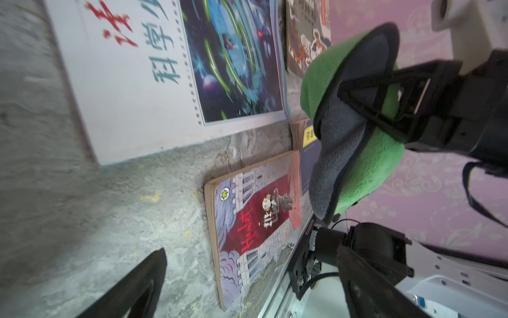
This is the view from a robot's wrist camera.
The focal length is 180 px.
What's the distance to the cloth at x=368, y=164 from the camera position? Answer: about 18.2 centimeters
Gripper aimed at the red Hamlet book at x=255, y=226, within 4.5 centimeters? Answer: no
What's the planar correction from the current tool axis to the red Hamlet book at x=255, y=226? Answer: right by 0.5 centimeters; down by 9.0 centimeters
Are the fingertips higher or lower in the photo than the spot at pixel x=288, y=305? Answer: higher
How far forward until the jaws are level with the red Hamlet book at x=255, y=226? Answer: about 10.4 centimeters
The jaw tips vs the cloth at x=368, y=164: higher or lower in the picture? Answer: lower
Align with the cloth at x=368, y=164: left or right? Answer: right
